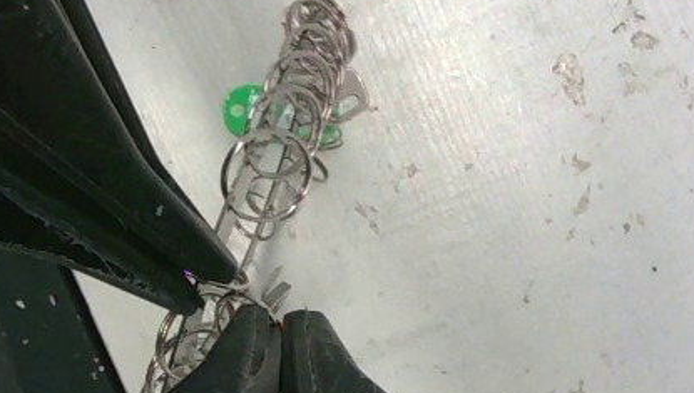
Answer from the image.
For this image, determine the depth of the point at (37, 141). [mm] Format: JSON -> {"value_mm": 102}
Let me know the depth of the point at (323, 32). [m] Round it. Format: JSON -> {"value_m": 0.30}
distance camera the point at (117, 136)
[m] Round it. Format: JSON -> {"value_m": 0.11}
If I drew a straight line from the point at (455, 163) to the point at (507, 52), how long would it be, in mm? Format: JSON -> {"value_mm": 50}
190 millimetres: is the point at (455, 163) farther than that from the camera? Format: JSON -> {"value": true}
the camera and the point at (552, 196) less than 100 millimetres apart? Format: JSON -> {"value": false}
